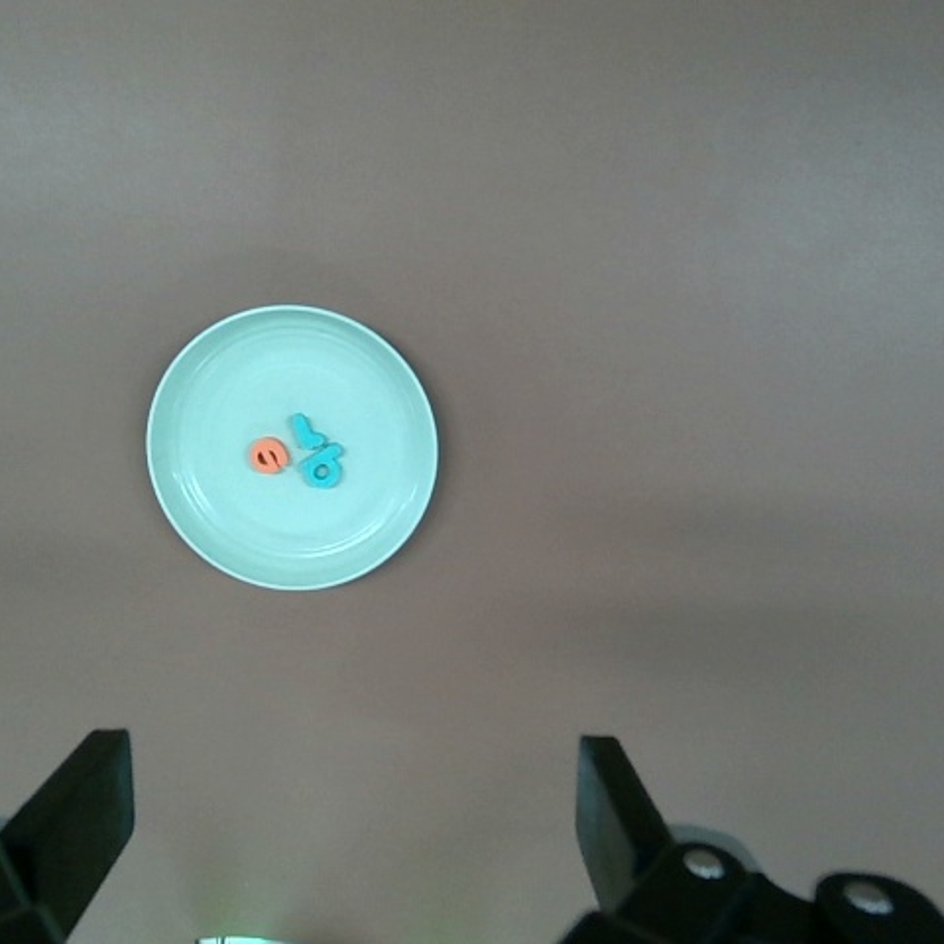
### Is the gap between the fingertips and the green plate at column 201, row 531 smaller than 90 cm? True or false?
True

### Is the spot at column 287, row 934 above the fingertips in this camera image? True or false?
False

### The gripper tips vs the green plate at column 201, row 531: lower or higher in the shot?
Lower

